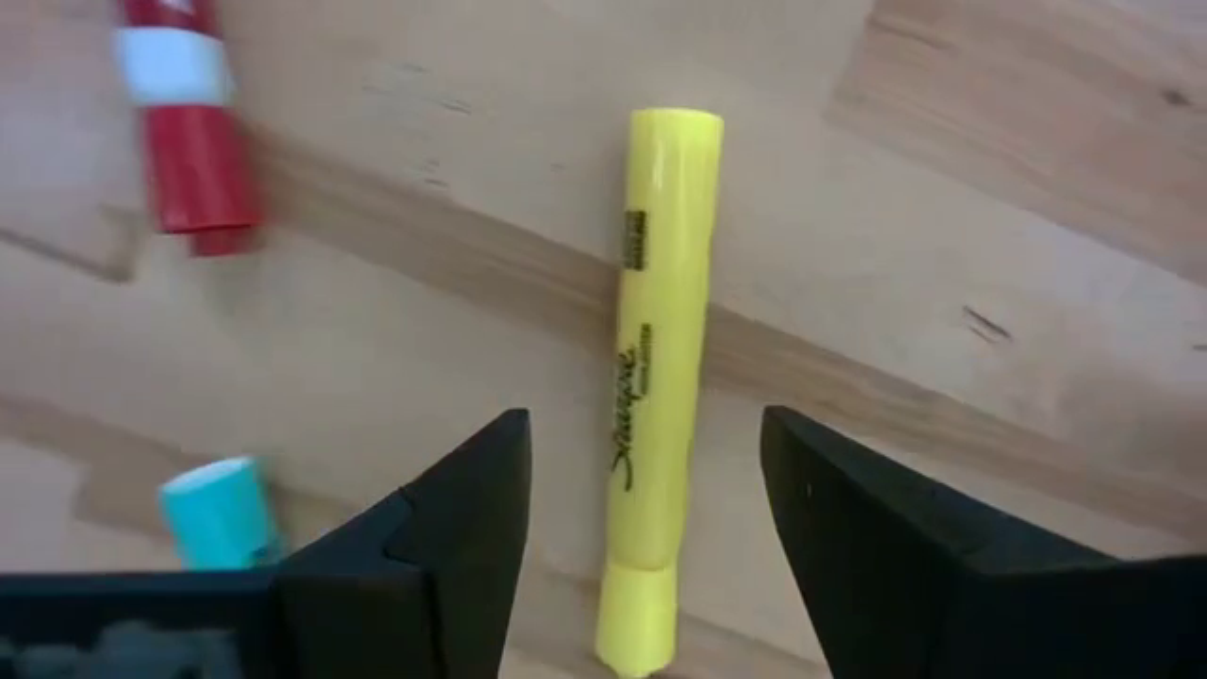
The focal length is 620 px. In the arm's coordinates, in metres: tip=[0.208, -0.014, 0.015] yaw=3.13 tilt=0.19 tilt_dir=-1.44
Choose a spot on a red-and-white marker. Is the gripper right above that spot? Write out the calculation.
Red-and-white marker: pixel (180, 114)
Where the gripper would land: (654, 409)
Error right in the picture: about -0.092 m
Error up in the picture: about 0.058 m
Picture right, in the arm's axes = (cos(yaw), sin(yaw)) = (cos(3.13), sin(3.13)) = (-1.000, 0.012)
Picture up, in the arm's axes = (-sin(yaw), cos(yaw)) = (-0.012, -1.000)
Move = error right * picture right + error up * picture up = -0.092 * (-1.000, 0.012) + 0.058 * (-0.012, -1.000) = (0.091, -0.059) m
New position = tip + move = (0.208, -0.014) + (0.091, -0.059) = (0.299, -0.073) m
Distance to move = sqrt(0.091^2 + (-0.059)^2) = 0.108 m
Lined up (within 0.02 m)? 0.108 >= 0.02, so no
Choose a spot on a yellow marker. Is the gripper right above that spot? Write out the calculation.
Yellow marker: pixel (649, 378)
Where the gripper would land: (654, 409)
Error right in the picture: about -0.001 m
Error up in the picture: about 0.007 m
Picture right, in the arm's axes = (cos(yaw), sin(yaw)) = (cos(3.13), sin(3.13)) = (-1.000, 0.012)
Picture up, in the arm's axes = (-sin(yaw), cos(yaw)) = (-0.012, -1.000)
Move = error right * picture right + error up * picture up = -0.001 * (-1.000, 0.012) + 0.007 * (-0.012, -1.000) = (0.001, -0.007) m
New position = tip + move = (0.208, -0.014) + (0.001, -0.007) = (0.209, -0.021) m
Distance to move = sqrt(0.001^2 + (-0.007)^2) = 0.007 m
Lined up (within 0.02 m)? 0.007 < 0.02, so yes
